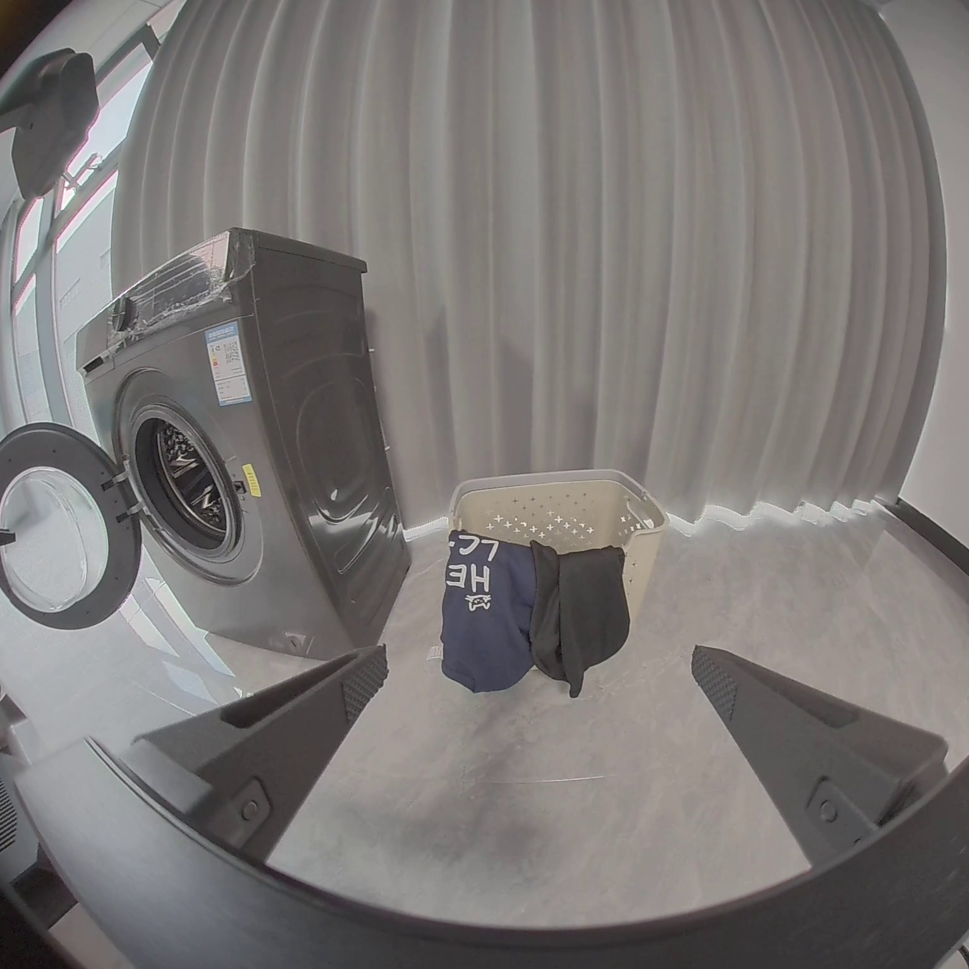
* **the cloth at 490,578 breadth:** 138 millimeters
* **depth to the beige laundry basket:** 769 millimeters
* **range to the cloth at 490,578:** 457 millimeters
